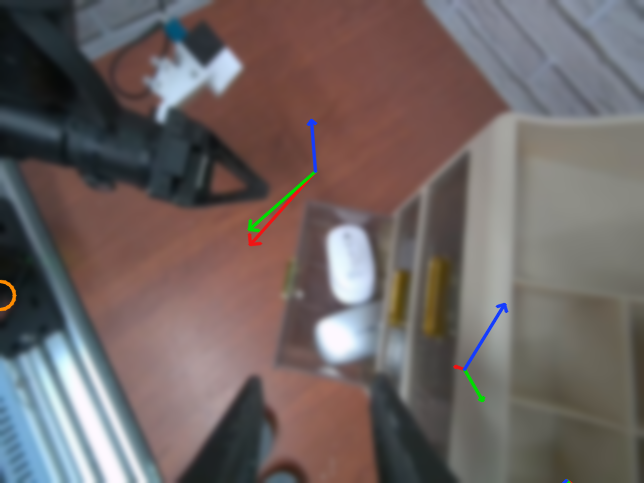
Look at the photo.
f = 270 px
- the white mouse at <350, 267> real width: 6.0 cm
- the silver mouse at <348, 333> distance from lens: 33.4 cm
